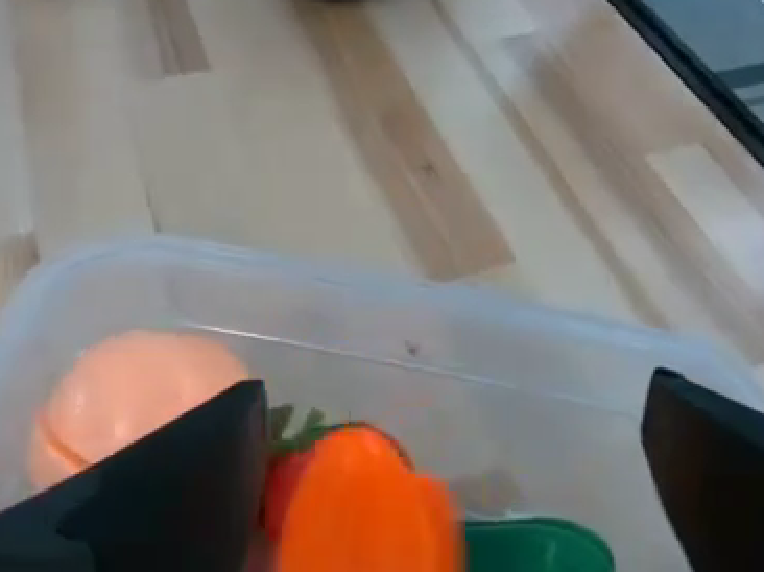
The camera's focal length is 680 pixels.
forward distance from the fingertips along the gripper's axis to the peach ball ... 3cm
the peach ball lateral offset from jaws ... 7cm left
